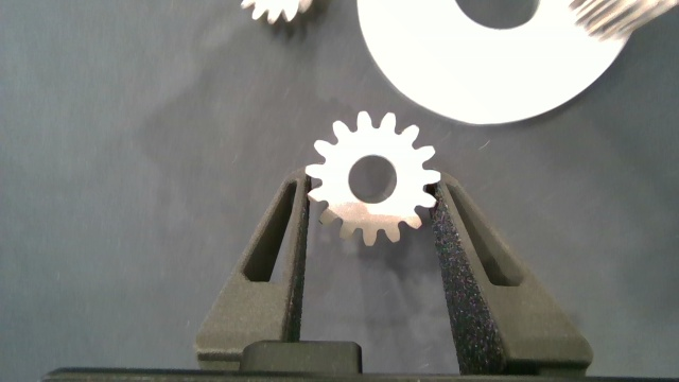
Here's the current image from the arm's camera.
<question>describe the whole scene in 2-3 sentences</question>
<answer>Two dark, triangular gripper fingers reach in from the bottom, with a bright toothed gear with a centre hole between their tips. A big pale disc with a hole sits at the upper right, with a blurry ridged metallic part over its edge, and another small gear is cut off at the top. Everything is over a plain dark grey surface.</answer>
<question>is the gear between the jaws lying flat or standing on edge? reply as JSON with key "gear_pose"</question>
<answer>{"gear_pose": "flat"}</answer>
<question>Is the white carrier disc near (424,64) in excess of 8 centimeters from the lens? Return JSON.</question>
<answer>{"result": true}</answer>
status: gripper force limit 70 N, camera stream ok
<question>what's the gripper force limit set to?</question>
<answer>70 N</answer>
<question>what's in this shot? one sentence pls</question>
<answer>A wrist or gripper camera view of two dark jaws on either side of a small toothed gear, with a round white disc and other metallic toothed parts near the top on a dark grey surface.</answer>
